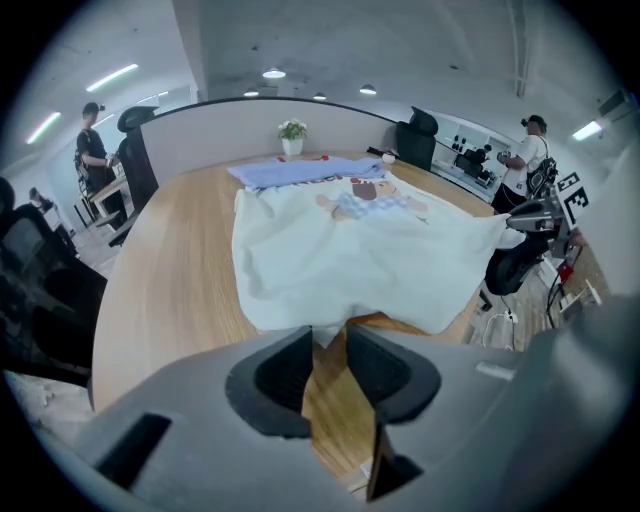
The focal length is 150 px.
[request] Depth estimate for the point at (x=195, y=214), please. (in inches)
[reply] Around 8.4 inches.
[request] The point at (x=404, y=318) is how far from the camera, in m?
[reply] It's 0.123 meters away.
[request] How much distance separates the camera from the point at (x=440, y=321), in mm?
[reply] It's about 122 millimeters away.
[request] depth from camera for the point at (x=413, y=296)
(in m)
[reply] The depth is 0.139 meters.
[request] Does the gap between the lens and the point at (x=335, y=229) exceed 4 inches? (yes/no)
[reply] Yes
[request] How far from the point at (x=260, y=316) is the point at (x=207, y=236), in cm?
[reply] ~14.6 centimeters
